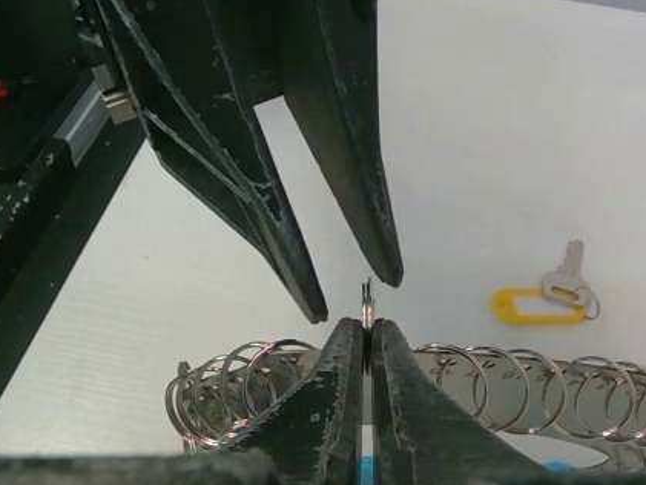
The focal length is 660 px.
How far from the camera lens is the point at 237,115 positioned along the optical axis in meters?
0.166

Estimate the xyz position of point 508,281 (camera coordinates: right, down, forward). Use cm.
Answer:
(9.7, 2.1, 33.9)

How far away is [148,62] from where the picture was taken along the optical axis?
172mm

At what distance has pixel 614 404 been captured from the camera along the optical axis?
15.9 centimetres

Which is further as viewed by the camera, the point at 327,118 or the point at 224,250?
the point at 224,250

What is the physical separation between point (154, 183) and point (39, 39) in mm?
111

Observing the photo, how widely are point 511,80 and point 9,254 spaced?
34.7 centimetres

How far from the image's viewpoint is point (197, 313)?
0.314 m

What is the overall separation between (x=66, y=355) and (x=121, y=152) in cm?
15.4

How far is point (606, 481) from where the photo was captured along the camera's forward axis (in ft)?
0.104

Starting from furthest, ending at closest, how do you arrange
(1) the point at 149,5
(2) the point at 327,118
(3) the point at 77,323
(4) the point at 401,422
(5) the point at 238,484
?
(3) the point at 77,323, (2) the point at 327,118, (1) the point at 149,5, (4) the point at 401,422, (5) the point at 238,484

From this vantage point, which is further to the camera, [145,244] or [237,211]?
[145,244]

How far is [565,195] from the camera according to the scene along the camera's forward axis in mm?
389

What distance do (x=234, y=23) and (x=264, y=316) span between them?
0.159 m

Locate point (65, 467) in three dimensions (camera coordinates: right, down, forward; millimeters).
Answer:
(-13, 12, 35)

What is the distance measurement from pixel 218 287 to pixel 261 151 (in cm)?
16.6

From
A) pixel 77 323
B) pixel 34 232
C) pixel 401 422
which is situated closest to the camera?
pixel 401 422

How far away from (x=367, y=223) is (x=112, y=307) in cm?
17.2

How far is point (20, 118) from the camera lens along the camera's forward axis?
39.1 centimetres

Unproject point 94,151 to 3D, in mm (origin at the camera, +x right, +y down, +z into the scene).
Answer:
(-137, -55, 411)

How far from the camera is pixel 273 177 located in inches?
6.87

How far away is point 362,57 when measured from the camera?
0.569ft

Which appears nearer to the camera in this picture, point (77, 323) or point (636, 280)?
point (77, 323)
